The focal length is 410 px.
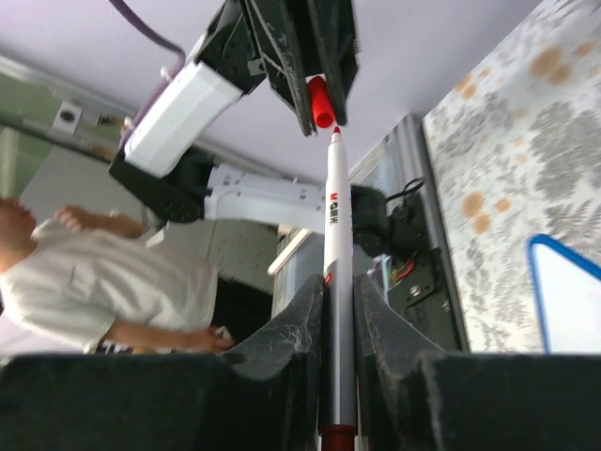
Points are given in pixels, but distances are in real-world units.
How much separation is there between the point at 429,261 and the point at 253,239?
2.243m

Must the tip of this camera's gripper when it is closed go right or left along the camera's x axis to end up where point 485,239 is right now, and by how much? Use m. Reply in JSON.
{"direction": "right", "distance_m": 0.235}

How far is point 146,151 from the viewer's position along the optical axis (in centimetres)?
48.4

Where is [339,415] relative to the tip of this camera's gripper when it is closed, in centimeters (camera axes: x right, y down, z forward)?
(-0.5, 2.6, -5.2)

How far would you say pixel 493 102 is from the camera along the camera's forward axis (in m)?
0.600

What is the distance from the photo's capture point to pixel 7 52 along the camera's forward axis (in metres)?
0.755

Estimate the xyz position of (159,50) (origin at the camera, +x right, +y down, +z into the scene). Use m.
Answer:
(-0.242, -0.303, 0.731)

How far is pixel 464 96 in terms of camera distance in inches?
26.51

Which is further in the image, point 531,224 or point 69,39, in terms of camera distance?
point 69,39

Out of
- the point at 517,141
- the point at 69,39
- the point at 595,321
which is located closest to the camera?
the point at 595,321

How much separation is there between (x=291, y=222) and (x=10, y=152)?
11.119 ft

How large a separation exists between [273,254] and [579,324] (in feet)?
8.294

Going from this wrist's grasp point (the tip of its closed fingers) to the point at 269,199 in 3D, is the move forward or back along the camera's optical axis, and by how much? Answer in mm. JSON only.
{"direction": "forward", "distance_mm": 409}

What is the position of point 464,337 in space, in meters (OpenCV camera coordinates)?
(0.213, 0.145, 0.504)

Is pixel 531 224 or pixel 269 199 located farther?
pixel 269 199

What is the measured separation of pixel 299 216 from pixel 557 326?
14.19 inches

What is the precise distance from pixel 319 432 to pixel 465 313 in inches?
18.46

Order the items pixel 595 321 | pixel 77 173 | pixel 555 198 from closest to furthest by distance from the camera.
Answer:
1. pixel 595 321
2. pixel 555 198
3. pixel 77 173

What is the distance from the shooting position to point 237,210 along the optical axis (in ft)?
1.869

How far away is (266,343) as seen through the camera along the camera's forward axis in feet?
0.272

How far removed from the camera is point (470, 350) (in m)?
0.485

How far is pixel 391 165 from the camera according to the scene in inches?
31.76

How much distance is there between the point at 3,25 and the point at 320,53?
2.413 feet

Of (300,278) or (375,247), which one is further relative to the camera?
(300,278)

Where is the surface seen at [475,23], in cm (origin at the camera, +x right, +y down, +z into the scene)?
(29.7, -34.3, 66.0)

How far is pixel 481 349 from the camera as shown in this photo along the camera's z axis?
0.471m

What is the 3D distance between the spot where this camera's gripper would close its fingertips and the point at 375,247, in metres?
0.462
